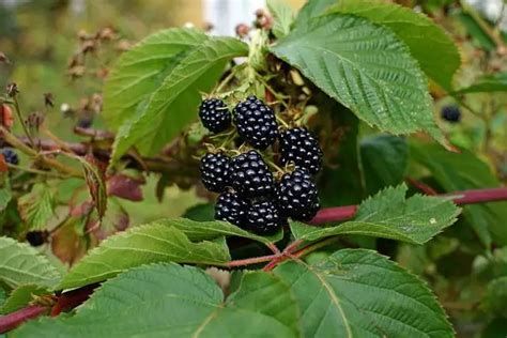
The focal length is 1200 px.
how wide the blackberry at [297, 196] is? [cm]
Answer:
Roughly 2cm.
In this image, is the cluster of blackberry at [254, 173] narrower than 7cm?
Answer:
Yes.
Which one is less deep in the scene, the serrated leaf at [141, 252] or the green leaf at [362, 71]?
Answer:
The serrated leaf, by the look of it.
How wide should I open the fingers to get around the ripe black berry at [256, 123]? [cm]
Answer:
Maybe 2cm.
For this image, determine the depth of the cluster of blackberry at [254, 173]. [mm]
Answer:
About 512mm.
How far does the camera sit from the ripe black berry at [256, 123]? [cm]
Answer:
Its depth is about 52cm.
